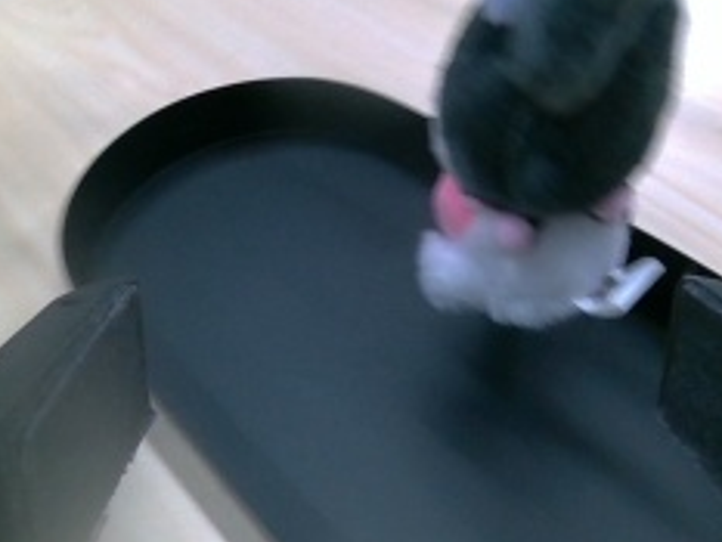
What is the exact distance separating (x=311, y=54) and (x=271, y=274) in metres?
0.16

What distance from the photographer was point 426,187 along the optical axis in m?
0.29

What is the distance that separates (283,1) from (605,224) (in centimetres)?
30.5

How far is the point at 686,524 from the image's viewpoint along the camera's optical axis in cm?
19.3

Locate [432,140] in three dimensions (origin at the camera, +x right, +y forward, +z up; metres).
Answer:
(0.029, 0.281, 0.054)

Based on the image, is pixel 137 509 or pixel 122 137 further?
pixel 122 137

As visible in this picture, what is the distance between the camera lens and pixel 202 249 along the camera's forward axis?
0.28 metres

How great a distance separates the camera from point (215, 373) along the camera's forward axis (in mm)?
235

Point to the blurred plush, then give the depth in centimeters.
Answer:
[550, 100], 13.7 centimeters

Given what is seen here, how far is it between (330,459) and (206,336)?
0.224ft

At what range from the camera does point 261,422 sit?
0.22 metres

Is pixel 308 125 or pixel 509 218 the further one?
pixel 308 125

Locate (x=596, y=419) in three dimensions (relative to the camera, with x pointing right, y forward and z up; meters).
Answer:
(0.075, 0.216, -0.047)

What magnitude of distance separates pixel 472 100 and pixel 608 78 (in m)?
0.03

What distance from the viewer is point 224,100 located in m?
0.30

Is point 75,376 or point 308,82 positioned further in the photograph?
point 308,82

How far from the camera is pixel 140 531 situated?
7.91 inches

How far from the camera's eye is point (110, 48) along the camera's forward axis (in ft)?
1.28
